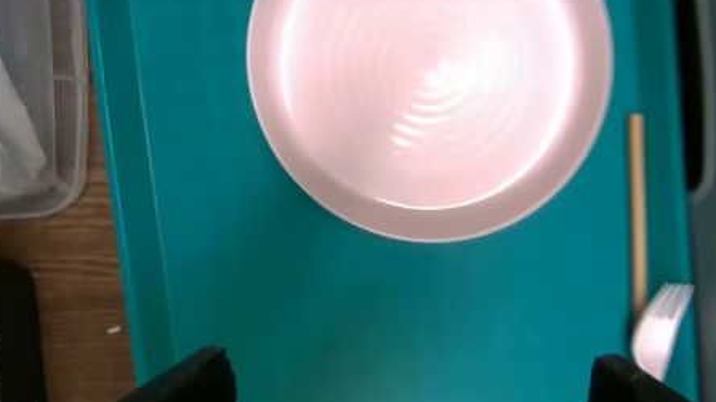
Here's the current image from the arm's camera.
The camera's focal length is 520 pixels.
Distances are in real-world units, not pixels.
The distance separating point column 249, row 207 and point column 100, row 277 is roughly 9 cm.
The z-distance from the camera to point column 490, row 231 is 27 cm.
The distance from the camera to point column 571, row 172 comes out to 26 cm.
